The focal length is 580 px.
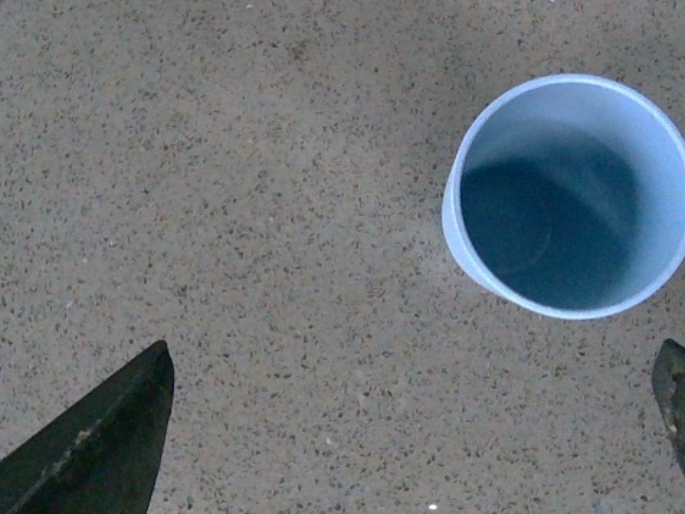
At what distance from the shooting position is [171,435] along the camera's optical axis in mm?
279

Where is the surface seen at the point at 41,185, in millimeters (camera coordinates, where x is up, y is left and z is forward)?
(36, 152, 290)

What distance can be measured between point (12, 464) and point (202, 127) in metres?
0.240

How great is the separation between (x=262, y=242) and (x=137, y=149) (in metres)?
0.080

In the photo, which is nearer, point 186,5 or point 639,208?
point 639,208

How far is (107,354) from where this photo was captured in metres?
0.282

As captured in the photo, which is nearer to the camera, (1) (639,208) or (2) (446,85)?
(1) (639,208)

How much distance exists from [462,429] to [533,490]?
4.3 cm

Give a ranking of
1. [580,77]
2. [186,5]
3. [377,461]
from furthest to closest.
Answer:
[186,5] > [377,461] > [580,77]

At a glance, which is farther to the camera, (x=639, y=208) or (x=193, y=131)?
(x=193, y=131)

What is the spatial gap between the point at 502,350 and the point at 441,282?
0.044 m

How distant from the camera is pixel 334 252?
0.283m

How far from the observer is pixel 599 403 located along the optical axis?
0.897 feet

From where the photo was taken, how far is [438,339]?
279mm

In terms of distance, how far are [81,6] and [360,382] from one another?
243 mm

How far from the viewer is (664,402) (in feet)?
0.316

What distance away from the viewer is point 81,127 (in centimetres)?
29.3

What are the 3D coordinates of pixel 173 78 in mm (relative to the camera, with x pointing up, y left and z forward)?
(92, 87, 293)

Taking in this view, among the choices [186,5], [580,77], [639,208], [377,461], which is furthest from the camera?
[186,5]

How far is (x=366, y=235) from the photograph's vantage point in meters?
0.284

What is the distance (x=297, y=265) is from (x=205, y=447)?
97 millimetres

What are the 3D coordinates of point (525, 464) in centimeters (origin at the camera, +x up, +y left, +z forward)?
(-9.8, -8.7, 27.2)

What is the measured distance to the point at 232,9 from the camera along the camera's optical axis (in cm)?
29.6
